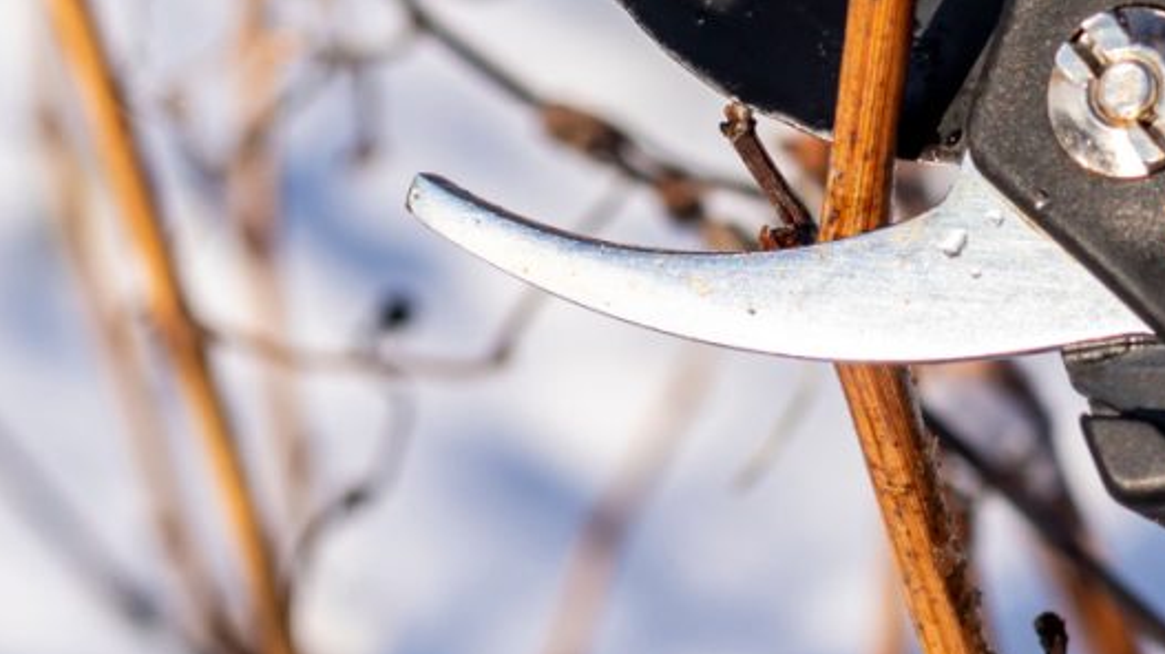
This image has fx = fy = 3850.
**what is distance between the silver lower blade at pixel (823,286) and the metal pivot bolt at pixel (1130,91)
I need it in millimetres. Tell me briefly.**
Approximately 38 mm.

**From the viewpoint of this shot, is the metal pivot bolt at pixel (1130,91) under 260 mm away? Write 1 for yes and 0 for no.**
0

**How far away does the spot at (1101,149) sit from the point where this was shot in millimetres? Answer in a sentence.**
The camera is 387 mm from the spot at (1101,149).

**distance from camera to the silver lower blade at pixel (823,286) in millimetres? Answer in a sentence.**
It's 373 mm away.

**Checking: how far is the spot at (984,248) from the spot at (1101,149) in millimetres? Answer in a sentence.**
That's roughly 15 mm.

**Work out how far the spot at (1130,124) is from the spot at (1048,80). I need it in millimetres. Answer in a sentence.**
That's roughly 10 mm.

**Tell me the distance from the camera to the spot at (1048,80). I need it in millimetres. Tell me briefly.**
Depth: 391 mm.

